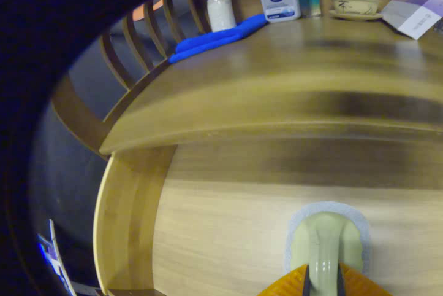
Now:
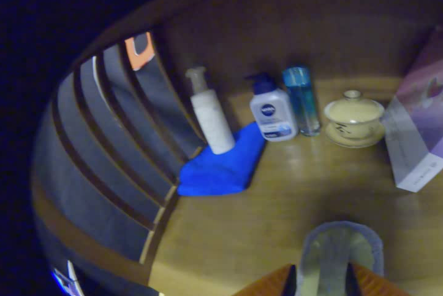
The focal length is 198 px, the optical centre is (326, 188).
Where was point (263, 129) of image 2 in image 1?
[267, 12]
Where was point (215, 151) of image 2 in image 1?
[215, 30]
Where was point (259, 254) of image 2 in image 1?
[244, 63]
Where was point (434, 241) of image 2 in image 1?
[441, 64]
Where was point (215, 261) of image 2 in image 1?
[189, 84]
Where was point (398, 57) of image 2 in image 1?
out of view
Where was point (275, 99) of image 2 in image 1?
out of view
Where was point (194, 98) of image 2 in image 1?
out of view
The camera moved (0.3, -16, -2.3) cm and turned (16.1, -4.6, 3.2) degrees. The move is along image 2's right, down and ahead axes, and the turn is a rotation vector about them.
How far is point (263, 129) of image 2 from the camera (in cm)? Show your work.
In image 1: (267, 12)
Lens distortion: too large to triangulate
Depth by eye: about 28.5 cm
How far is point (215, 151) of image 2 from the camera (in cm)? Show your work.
In image 1: (215, 30)
Lens distortion: too large to triangulate
Depth by eye: about 29.4 cm
